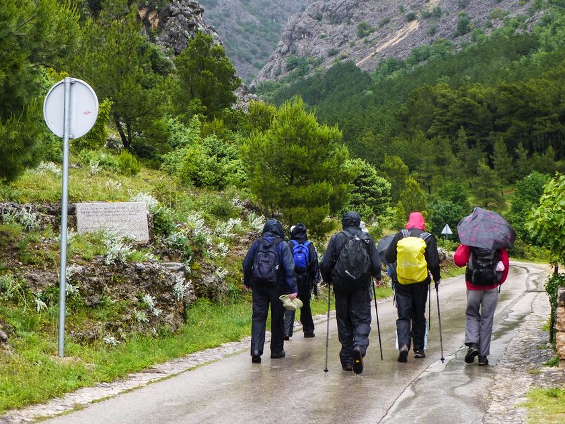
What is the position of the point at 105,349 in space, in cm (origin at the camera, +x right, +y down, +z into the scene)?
(-228, 178, 860)

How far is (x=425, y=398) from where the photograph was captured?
6.55 metres

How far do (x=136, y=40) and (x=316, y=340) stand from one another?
17982 mm

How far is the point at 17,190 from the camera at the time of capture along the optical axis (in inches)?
486

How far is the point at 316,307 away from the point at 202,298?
3236 mm

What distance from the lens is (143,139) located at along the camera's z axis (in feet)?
81.9

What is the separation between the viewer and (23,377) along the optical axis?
686 centimetres

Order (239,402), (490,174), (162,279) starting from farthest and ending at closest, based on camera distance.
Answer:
(490,174), (162,279), (239,402)

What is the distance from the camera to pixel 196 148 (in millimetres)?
24378

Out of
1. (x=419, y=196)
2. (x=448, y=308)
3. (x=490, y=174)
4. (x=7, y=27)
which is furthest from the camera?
(x=490, y=174)

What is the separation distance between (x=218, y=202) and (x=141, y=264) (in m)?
9.55

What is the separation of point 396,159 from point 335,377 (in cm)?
5899

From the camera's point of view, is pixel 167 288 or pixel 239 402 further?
pixel 167 288

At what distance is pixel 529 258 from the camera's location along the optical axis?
54393 millimetres

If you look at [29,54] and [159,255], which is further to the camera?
[159,255]

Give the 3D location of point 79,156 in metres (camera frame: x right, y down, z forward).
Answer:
(-6.05, -1.66, 19.84)

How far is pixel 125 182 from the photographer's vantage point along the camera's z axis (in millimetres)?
17940

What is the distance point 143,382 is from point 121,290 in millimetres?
2672

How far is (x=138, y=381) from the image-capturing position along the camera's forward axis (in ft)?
24.8

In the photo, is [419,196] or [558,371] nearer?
[558,371]

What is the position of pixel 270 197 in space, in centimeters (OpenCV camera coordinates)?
(-37, -46, 2074)

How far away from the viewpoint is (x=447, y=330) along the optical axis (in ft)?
38.2

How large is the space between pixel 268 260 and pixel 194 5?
2305 inches
